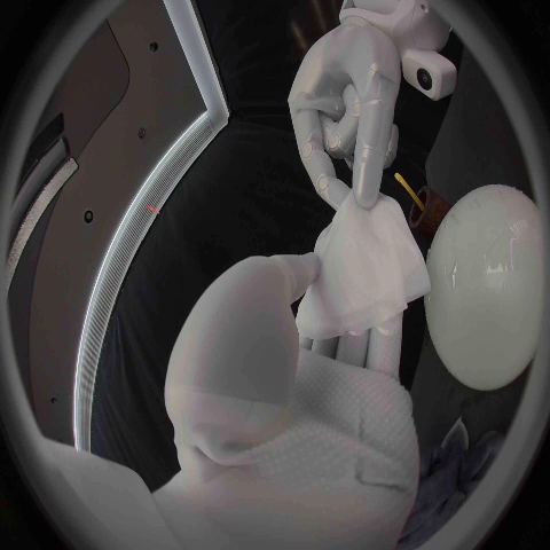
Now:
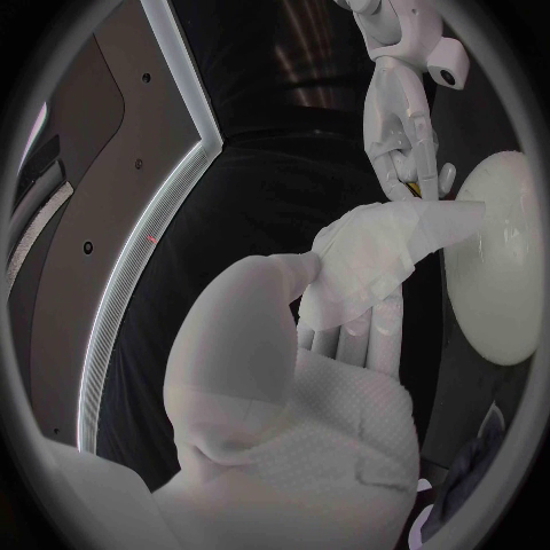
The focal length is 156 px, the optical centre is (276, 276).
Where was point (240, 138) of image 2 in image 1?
[247, 112]
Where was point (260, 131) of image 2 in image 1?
[268, 107]
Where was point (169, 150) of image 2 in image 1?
[173, 120]
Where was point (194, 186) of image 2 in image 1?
[197, 157]
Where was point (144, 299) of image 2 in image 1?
[143, 268]
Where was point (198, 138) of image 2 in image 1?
[204, 108]
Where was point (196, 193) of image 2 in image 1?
[199, 164]
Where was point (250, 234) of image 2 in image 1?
[250, 211]
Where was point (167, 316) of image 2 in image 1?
[165, 286]
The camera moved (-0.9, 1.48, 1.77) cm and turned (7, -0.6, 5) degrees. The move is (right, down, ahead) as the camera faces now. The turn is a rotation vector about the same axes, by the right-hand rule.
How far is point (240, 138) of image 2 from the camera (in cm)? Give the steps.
Same point in image 1: (247, 112)
Lens distortion: too large to triangulate
Estimated depth ≈ 123.2 cm
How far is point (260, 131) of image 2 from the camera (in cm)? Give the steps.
Same point in image 1: (268, 107)
Lens distortion: too large to triangulate
Estimated depth ≈ 112.2 cm
